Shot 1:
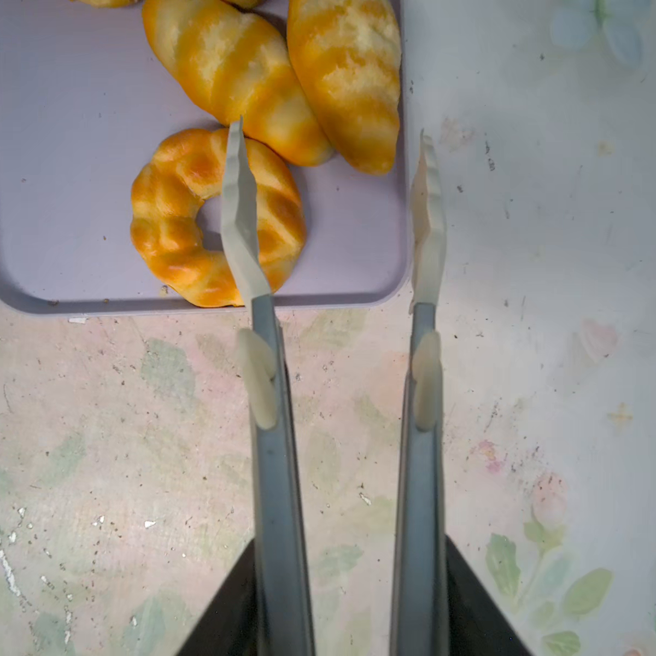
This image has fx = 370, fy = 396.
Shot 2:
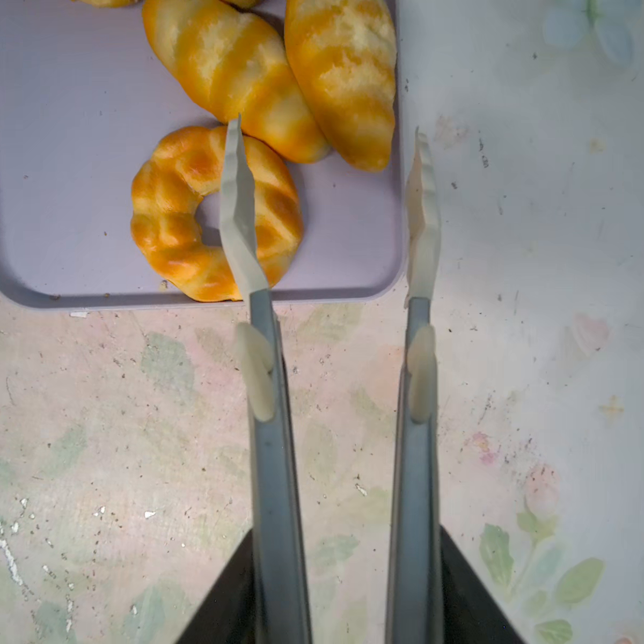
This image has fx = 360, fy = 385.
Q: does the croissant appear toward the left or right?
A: Left.
